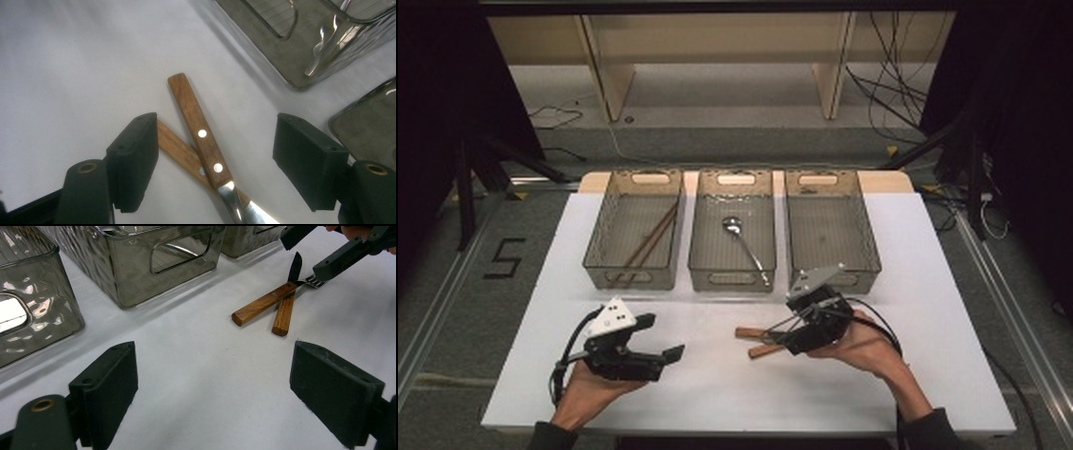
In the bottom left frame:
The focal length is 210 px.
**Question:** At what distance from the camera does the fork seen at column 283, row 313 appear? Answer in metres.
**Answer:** Estimated at 0.233 metres.

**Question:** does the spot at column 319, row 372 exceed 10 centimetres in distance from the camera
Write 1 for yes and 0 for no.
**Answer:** 0

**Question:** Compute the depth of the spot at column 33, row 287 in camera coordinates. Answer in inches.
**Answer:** Somewhere near 5.3 inches.

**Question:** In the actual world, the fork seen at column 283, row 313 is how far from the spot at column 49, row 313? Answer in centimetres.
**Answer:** Around 22.4 centimetres, point to point.

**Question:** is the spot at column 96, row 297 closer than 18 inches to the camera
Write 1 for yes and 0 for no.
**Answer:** 1

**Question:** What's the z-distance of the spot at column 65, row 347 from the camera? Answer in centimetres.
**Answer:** It's roughly 17.7 centimetres from the lens.

